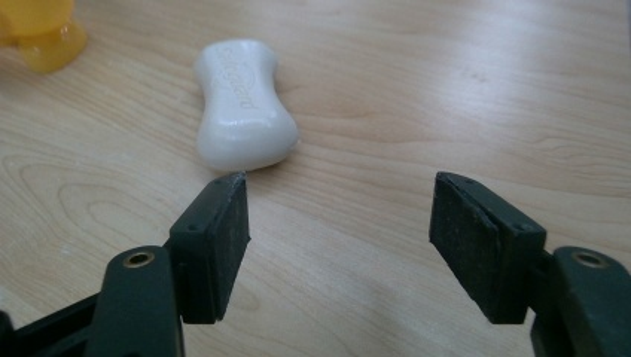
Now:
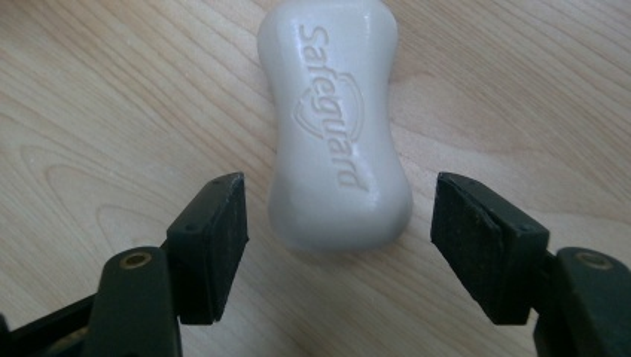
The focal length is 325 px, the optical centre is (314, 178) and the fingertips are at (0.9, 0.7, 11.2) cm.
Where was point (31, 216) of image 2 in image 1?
out of view
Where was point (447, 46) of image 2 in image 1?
[312, 74]
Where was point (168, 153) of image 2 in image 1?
[126, 146]
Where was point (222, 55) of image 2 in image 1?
[171, 92]
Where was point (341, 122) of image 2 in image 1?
[241, 82]
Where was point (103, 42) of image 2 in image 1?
[88, 95]
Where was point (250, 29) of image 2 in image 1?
[191, 79]
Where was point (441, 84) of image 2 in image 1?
[313, 90]
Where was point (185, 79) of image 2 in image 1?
[144, 106]
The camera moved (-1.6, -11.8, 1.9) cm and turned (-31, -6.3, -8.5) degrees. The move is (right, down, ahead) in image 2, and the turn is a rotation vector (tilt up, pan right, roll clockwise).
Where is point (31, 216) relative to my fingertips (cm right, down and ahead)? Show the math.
In image 1: out of view, so can't triangulate
Depth ≈ 14.1 cm
Right of the camera = (x − centre x) × depth ÷ focal length = (31 − 314) × 14.1 ÷ 325 = -12.3 cm
Down from the camera = (y − centre y) × depth ÷ focal length = (216 − 178) × 14.1 ÷ 325 = 1.6 cm
Offset = (right, down, depth) − fingertips = (-12.3, 1.6, 14.1) − (0.9, 0.7, 11.2) = (-13.2, 0.9, 2.9) cm
Between the fingers? no
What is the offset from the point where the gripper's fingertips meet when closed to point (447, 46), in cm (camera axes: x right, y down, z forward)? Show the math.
In image 1: (312, 74)
Lens distortion: small
With the camera's turn undone = (312, 74) rotated by (31, 6.3, 8.5) degrees = (396, -190)
Disparity in y = -190 − 46 = -236 px
Pixels from centre = -190 − 178 = -368 px
Depth = (focal length × move down − pixels from centre × move ahead) ÷ disparity = (325 × (-11.8) − (-368) × 1.9) ÷ (-236) = (-3835 − (-699.2)) ÷ (-236) = -3135.8 ÷ (-236) = 13.3 cm
Right of the camera = (x − centre x) × depth ÷ focal length = (447 − 314) × 13.3 ÷ 325 = 5.4 cm
Down from the camera = (y − centre y) × depth ÷ focal length = (46 − 178) × 13.3 ÷ 325 = -5.4 cm
Offset = (right, down, depth) − fingertips = (5.4, -5.4, 13.3) − (0.9, 0.7, 11.2) = (4.5, -6.1, 2.1) cm
Between the fingers? no
